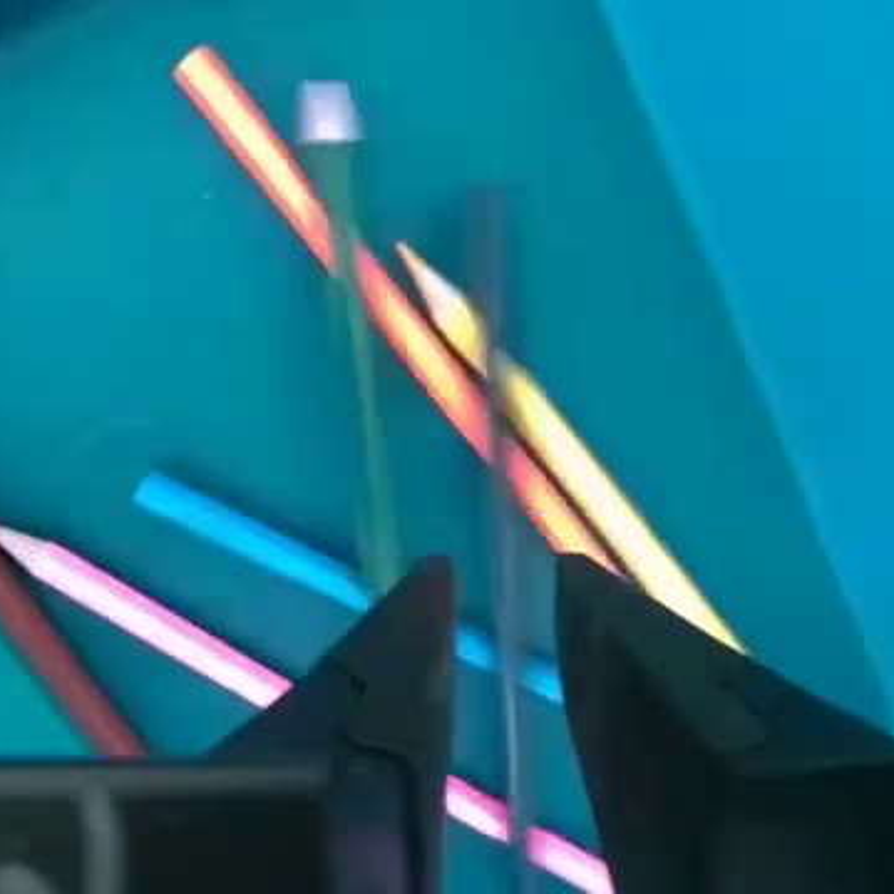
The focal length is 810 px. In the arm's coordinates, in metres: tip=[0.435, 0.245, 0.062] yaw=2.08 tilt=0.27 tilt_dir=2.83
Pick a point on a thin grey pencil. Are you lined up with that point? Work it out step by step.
Thin grey pencil: at (495, 448)
Going straight down, the gripper lands at: (432, 505)
Error right in the image ≈ 0.011 m
Error up in the image ≈ 0.013 m
Image right, in the arm's axes = (cos(yaw), sin(yaw)) = (cos(2.08), sin(2.08)) = (-0.487, 0.873)
Image up, in the arm's axes = (-sin(yaw), cos(yaw)) = (-0.873, -0.487)
Move = error right · image right + error up · image up = 0.011 · (-0.487, 0.873) + 0.013 · (-0.873, -0.487) = (-0.017, 0.003) m
New position = tip + move = (0.435, 0.245) + (-0.017, 0.003) = (0.418, 0.248) m
Distance to move = √((-0.017)² + 0.003²) = 0.017 m
Lined up (within 0.02 m)? 0.017 < 0.02, so yes
